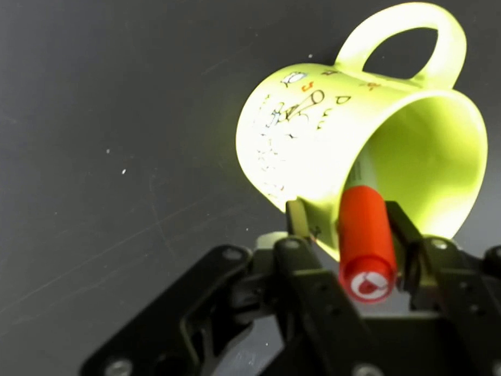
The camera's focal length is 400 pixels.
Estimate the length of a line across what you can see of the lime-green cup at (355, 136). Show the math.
Actual size ≈ 12.4 cm
Edges: (239, 163), (478, 109)
Size in the image = √((478 - 239)² + (163 - 109)²) = 245 px
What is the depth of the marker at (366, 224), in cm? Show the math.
Actual size ≈ 1.9 cm
Edges: (337, 225), (388, 224)
Size in the image = √((388 - 337)² + (225 - 224)²) = 51 px
Distance from the camera = focal length × actual size / size in the image = 400 × 1.9 / 51 = 14.9 cm
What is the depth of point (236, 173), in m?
0.239
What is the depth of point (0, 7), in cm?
16.0
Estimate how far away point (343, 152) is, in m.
0.148
